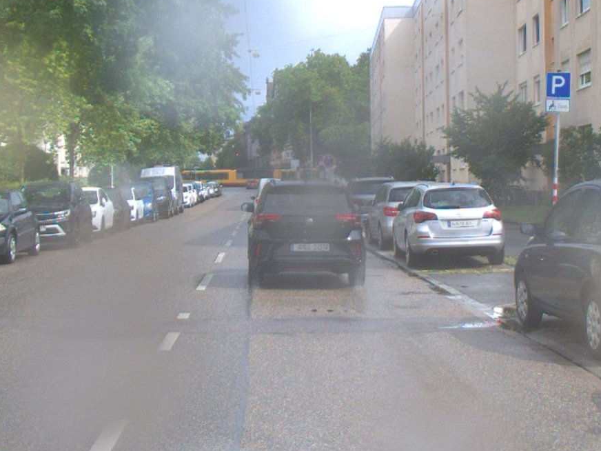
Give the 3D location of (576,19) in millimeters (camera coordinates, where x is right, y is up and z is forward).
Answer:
(11021, 7824, 44017)

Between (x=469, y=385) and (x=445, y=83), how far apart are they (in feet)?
206

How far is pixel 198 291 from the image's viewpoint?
51.3 feet

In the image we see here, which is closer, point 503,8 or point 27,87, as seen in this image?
point 27,87

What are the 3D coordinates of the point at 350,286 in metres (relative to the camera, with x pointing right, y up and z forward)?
(0.74, -0.86, 16.46)

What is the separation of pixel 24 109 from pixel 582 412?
39053 mm

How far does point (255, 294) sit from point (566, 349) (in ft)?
20.8

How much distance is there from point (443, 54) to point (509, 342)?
61.4 meters

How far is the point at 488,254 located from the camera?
67.6 ft

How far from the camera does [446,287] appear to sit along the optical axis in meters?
16.5

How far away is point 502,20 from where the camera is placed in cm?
5902

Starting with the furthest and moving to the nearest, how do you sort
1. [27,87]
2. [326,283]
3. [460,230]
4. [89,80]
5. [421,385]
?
[27,87], [89,80], [460,230], [326,283], [421,385]

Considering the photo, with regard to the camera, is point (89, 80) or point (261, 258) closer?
point (261, 258)

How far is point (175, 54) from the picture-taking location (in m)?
32.5

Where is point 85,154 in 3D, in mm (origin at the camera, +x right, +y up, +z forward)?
(-12030, 3749, 62229)

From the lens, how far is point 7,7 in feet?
90.9

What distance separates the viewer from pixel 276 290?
52.2ft

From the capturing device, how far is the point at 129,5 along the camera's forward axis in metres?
27.4

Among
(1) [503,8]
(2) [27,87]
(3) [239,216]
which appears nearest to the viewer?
(3) [239,216]

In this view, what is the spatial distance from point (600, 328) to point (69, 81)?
126ft

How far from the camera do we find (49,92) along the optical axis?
45623 millimetres

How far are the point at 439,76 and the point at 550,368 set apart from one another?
65.1 metres

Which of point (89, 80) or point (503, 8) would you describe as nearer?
point (89, 80)
